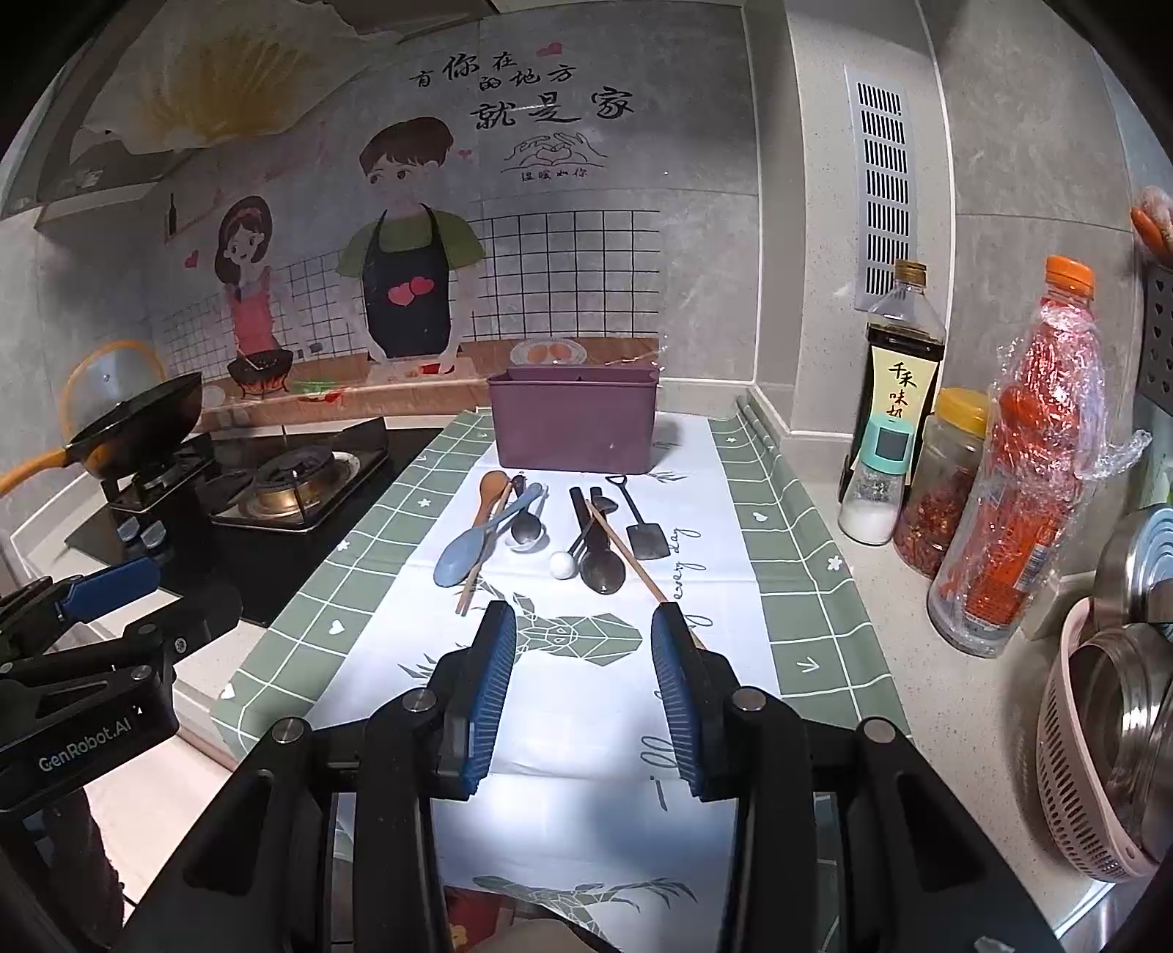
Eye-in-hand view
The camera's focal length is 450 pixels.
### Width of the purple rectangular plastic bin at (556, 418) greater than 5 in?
Yep.

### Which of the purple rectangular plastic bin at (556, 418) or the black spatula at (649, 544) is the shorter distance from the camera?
black spatula

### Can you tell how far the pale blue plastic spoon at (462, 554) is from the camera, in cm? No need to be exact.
37

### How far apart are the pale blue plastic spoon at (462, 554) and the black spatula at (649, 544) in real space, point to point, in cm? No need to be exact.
16

